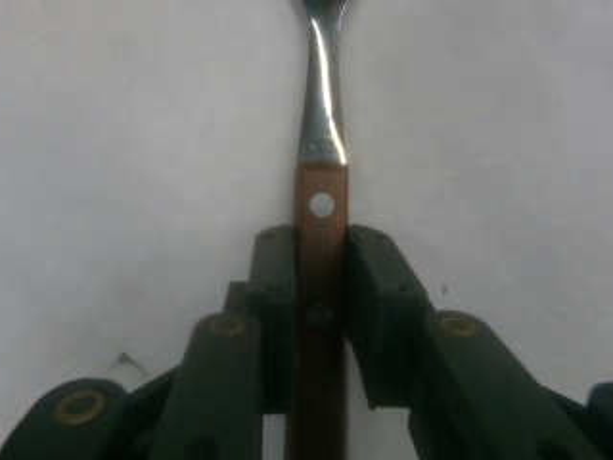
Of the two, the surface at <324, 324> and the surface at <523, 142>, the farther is the surface at <523, 142>.
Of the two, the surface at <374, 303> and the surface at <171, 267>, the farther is the surface at <171, 267>.
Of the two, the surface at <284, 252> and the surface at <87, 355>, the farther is the surface at <87, 355>.
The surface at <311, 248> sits 87 mm from the camera.
